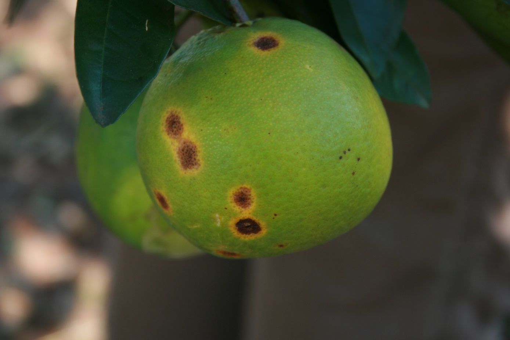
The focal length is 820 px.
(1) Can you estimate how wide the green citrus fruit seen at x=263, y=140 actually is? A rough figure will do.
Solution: Approximately 8 cm.
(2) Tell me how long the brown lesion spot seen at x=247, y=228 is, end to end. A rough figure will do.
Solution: Approximately 1 cm.
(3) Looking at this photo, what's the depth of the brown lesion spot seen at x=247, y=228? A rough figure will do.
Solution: Approximately 26 cm.
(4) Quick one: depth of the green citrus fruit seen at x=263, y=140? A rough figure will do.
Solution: About 25 cm from the camera.
